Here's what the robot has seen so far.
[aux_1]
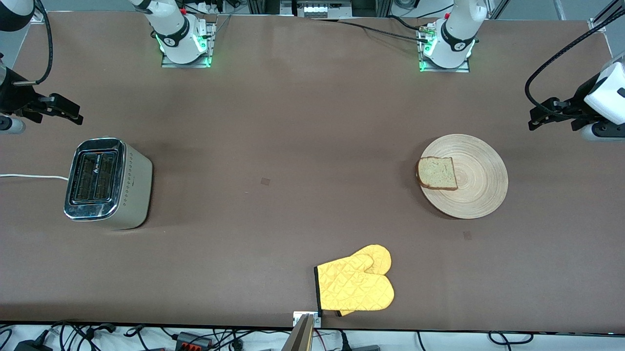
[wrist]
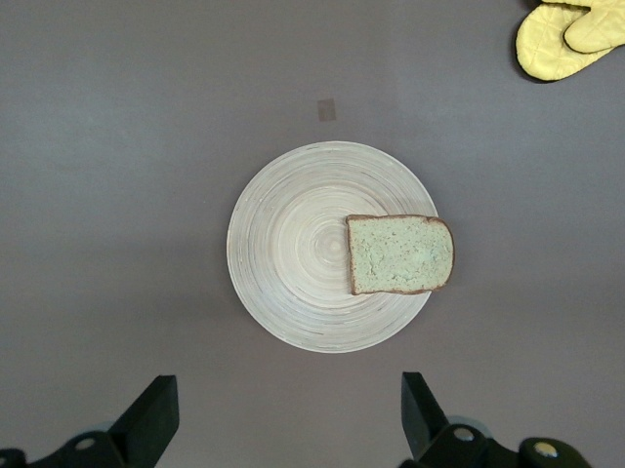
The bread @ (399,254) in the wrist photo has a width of 0.141 metres.
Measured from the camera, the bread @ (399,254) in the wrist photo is 0.521 metres away.
